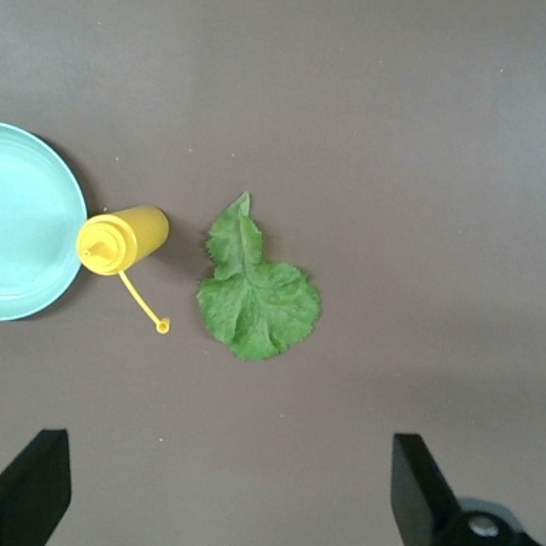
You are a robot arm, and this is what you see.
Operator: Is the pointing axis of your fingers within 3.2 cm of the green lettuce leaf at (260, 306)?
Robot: No
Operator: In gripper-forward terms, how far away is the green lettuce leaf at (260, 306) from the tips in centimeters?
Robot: 39.6 cm
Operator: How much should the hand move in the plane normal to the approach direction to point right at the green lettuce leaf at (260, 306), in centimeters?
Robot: 0.3 cm to the right, 4.9 cm down
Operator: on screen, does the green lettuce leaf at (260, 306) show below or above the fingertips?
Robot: Above
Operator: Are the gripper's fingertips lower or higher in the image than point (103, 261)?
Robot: Lower
